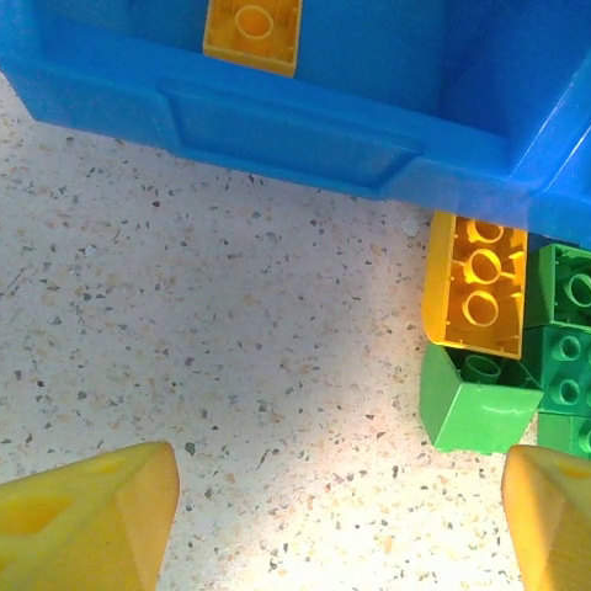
[request] Compared with the green lego seen at (x=478, y=399), does the yellow lego seen at (x=475, y=267) have more room between it and the photo's bottom edge?
[reply] yes
[request] If the yellow lego seen at (x=475, y=267) slid a bit leftward in the camera's view, would the room between it and the gripper become smaller or larger?
[reply] smaller
